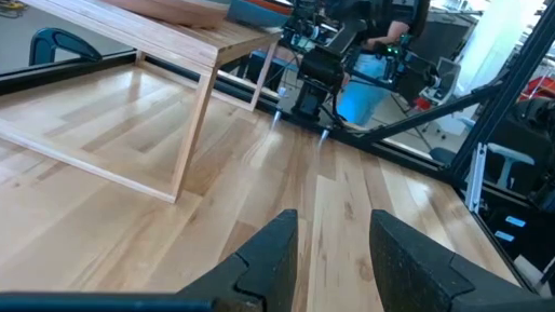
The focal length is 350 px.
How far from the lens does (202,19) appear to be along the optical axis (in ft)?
1.134

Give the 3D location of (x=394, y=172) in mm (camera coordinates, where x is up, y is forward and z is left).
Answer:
(-33, 698, -240)

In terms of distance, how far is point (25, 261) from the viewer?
0.852ft

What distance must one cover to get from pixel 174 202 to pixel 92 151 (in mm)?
118

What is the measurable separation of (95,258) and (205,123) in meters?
0.341

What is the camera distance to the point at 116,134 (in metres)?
0.462

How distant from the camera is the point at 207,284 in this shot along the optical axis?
0.062 metres

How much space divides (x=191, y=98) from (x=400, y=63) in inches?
63.42

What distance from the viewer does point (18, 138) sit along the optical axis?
380mm

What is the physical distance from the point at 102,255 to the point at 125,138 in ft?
0.686

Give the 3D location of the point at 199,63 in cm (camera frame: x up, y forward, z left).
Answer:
(8.1, 31.4, 6.8)

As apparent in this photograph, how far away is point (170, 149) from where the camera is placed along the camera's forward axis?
474 mm

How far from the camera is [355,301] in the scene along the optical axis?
32.7 centimetres

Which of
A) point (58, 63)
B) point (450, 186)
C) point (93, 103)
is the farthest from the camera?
point (450, 186)

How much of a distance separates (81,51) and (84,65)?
2.3cm

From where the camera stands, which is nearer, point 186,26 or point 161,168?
point 186,26

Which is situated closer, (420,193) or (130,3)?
(130,3)

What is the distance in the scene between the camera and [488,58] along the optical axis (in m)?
3.817

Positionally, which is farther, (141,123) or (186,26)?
(141,123)

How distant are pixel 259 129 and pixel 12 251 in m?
0.436

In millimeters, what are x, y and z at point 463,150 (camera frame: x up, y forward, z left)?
(12, 745, -415)

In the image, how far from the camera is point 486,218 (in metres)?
0.816

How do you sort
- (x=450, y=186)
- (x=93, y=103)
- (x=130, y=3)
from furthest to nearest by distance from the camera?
(x=450, y=186) → (x=93, y=103) → (x=130, y=3)
